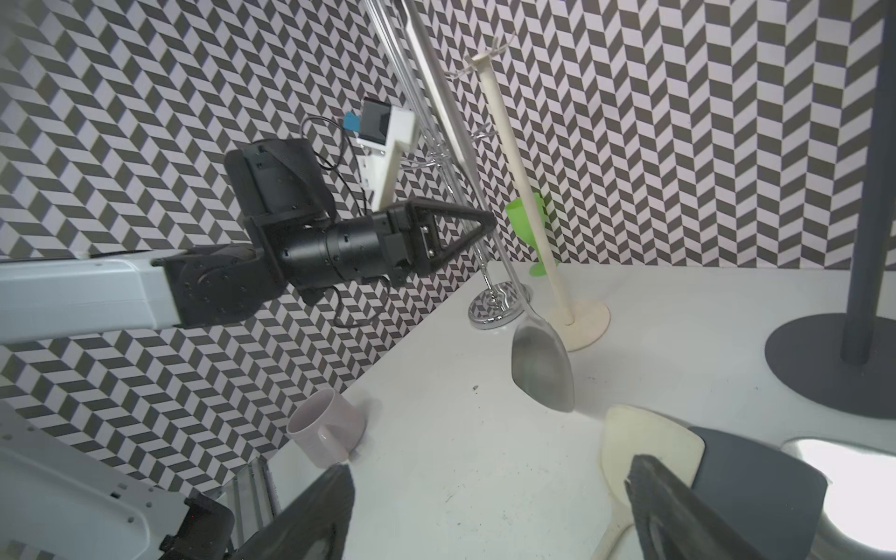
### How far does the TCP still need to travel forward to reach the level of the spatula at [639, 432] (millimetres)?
Something like 179 millimetres.

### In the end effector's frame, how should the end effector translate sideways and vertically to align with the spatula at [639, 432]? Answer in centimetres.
You'd move 18.8 centimetres to the right and 19.5 centimetres down.

